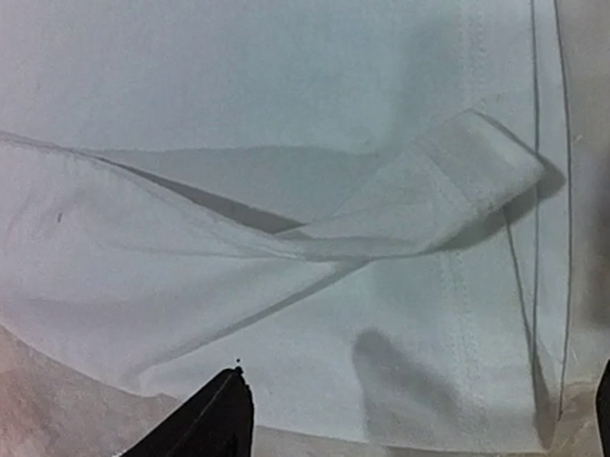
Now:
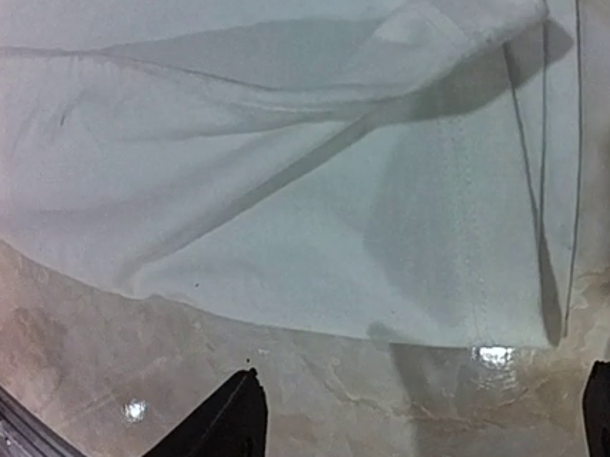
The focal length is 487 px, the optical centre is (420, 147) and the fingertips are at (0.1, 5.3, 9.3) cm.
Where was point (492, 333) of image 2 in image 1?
[490, 440]
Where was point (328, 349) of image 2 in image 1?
[335, 448]
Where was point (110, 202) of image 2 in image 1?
[113, 305]
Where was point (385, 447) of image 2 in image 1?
out of view
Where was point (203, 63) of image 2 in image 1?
[203, 180]
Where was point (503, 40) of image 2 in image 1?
[503, 202]
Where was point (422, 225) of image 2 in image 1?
[424, 347]
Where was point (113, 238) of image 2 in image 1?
[117, 338]
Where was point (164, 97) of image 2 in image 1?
[168, 220]
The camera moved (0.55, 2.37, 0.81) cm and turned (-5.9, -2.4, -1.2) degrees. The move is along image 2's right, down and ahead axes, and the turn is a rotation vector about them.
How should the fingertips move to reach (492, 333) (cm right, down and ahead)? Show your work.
Same point in image 1: (490, 440)
Lens distortion: too large to triangulate
Depth by eye ≈ 13.6 cm
Right of the camera ≈ 2.1 cm
Down from the camera ≈ 5.5 cm
Offset = (right, down, depth) − fingertips = (2.1, 5.5, 13.6) − (0.1, 5.3, 9.3) = (2.0, 0.2, 4.3) cm
Would closing now pinch that exact spot? no
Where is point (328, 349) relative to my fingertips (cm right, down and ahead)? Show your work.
Same point in image 1: (335, 448)
Lens distortion: too large to triangulate
Depth by eye ≈ 15.7 cm
Right of the camera ≈ -3.2 cm
Down from the camera ≈ 7.0 cm
Offset = (right, down, depth) − fingertips = (-3.2, 7.0, 15.7) − (0.1, 5.3, 9.3) = (-3.3, 1.7, 6.4) cm
Would closing now pinch that exact spot? no
